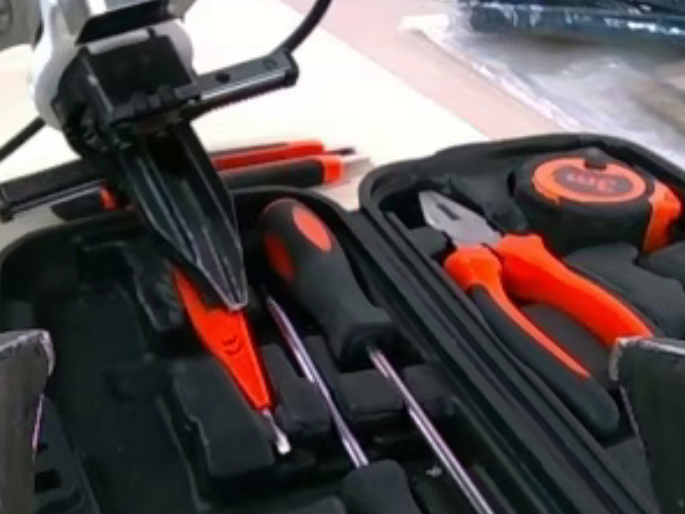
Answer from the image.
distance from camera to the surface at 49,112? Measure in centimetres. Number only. 33.3
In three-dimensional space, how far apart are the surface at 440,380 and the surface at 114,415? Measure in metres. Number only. 0.107
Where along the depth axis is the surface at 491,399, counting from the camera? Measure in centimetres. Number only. 27.9
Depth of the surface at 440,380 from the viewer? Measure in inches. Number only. 11.6
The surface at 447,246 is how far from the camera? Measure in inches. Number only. 14.1
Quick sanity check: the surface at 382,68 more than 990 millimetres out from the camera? No.
